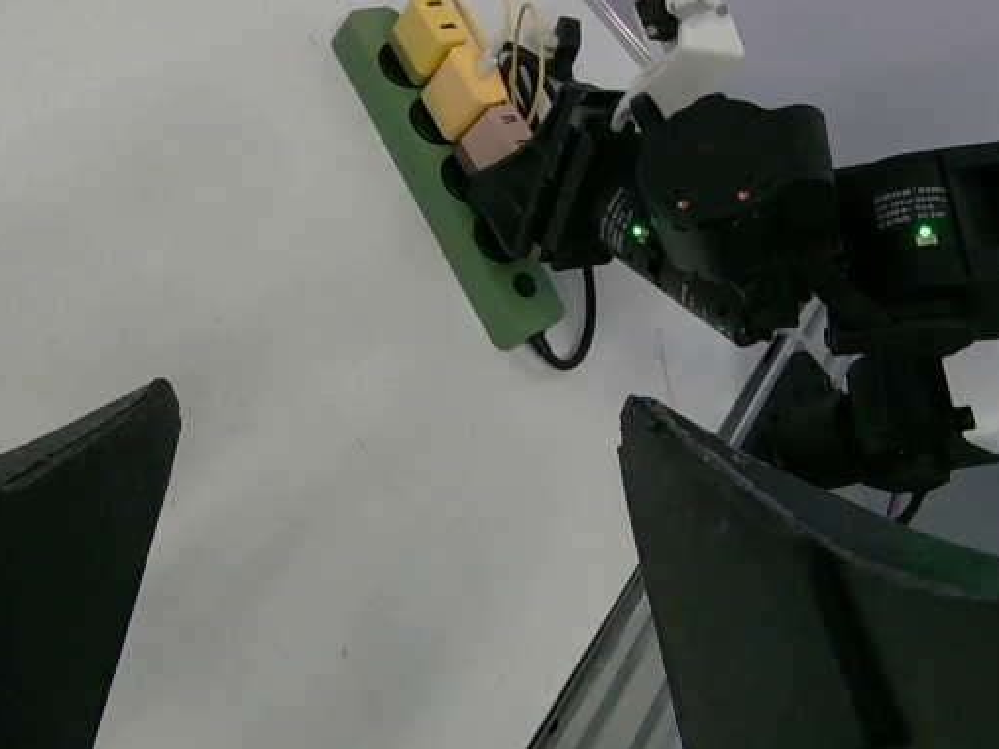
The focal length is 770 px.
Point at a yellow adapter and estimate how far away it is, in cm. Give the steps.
Location: (427, 28)
Edge pixels: (398, 60), (453, 4)
Span in pixels = sqrt((453 - 398)^2 + (60 - 4)^2) = 78 px
True span: about 5.0 cm
Depth = focal length * true span / span in pixels = 770 * 5.0 / 78 = 49.4 cm
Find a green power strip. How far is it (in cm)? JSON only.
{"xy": [516, 301], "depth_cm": 48.9}
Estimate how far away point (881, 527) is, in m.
0.084
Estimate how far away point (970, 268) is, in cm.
30.3
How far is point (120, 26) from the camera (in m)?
0.461
